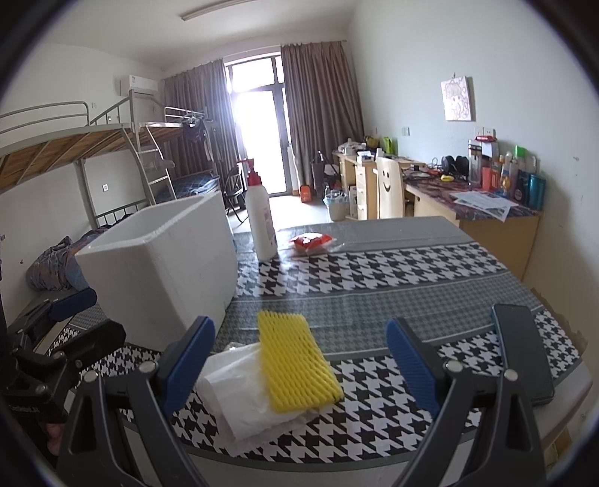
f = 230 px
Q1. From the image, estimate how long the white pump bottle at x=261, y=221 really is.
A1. 193 mm

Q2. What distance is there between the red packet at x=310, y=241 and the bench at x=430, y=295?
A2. 244 mm

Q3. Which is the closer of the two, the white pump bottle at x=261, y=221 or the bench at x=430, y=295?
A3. The bench

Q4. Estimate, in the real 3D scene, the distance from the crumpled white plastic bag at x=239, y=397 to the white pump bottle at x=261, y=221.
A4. 314 mm

